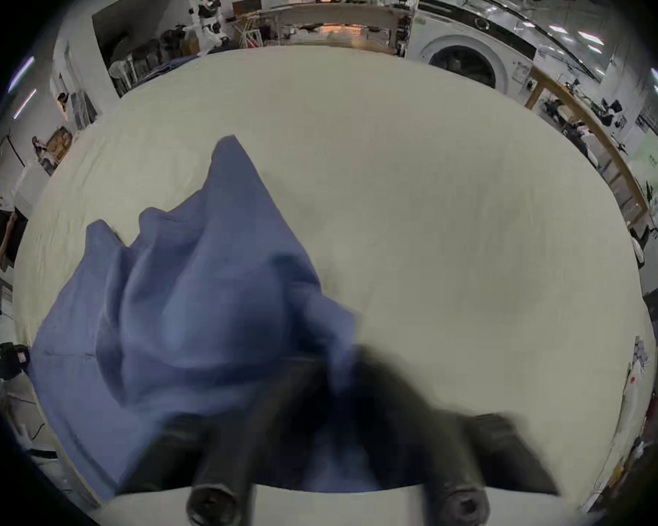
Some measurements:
The depth at the surface at (x=461, y=155) is 0.19 m.
The real-world distance between the surface at (x=271, y=93) and the surface at (x=335, y=135) is approximately 0.14 m.
From where the picture was taken, the surface at (x=349, y=184) is about 0.20 m away.
In this image, the depth of the surface at (x=358, y=136) is roughly 0.21 m.
Measured in 3D, the distance from the surface at (x=311, y=157) to the surface at (x=349, y=184) is 0.06 m.
